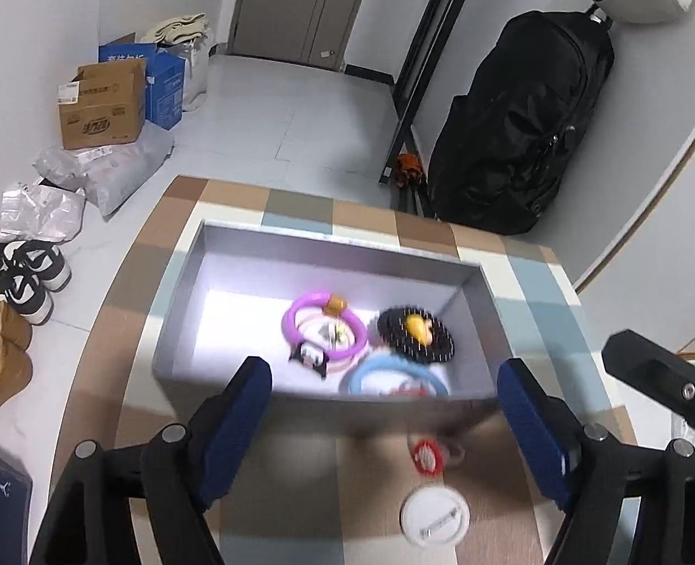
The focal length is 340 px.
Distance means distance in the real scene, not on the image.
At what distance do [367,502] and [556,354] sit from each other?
0.698ft

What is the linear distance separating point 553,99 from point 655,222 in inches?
9.03

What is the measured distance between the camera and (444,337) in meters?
0.223

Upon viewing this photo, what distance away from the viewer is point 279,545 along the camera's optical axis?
0.131 meters

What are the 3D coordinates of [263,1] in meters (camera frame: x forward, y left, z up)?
(1.655, 0.626, 1.853)

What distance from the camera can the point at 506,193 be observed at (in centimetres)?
47.7

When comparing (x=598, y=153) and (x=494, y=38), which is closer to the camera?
(x=598, y=153)

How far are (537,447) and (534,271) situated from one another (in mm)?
310

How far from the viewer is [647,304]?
0.350 m

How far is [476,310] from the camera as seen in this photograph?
21.2cm

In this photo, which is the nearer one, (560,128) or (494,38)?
(560,128)

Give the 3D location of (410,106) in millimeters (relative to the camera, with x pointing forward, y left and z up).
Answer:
(934, -182, 539)

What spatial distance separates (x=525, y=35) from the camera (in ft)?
1.236

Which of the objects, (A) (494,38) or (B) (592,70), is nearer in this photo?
(B) (592,70)

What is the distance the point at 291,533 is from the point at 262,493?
26 millimetres

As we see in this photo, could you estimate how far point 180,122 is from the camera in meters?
1.165

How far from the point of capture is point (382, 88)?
2.053 metres
